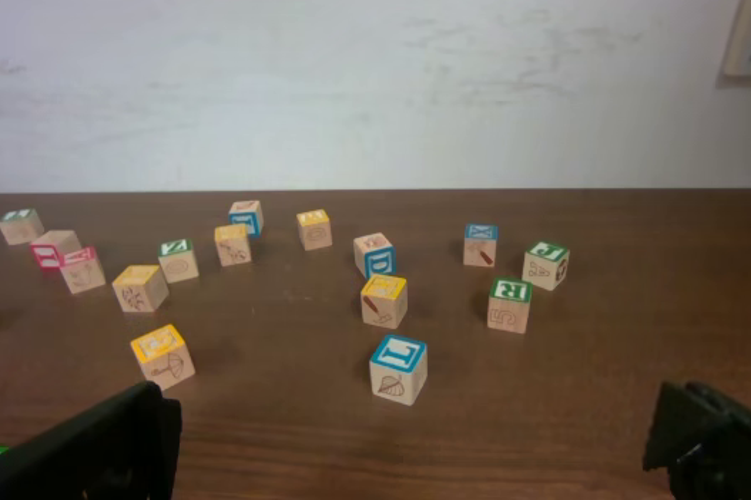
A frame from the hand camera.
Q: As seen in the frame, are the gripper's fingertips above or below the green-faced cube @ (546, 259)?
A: below
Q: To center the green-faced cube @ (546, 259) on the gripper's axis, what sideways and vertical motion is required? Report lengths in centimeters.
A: 13.9 to the right; 12.0 down
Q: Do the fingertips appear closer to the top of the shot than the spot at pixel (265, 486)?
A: yes
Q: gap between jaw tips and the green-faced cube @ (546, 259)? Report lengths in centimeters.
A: 35.9
